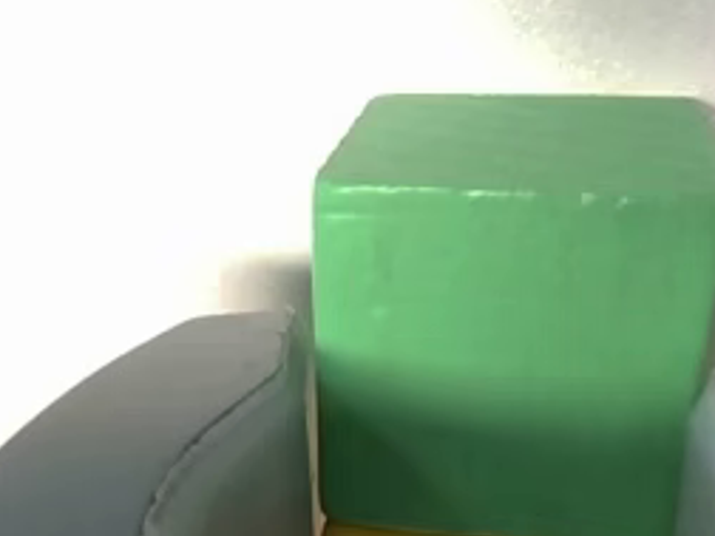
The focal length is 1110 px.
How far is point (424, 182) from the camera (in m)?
0.103
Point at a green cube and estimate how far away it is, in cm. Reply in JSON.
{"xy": [514, 245], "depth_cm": 10.2}
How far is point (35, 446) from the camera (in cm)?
10.1
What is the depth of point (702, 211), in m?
0.096
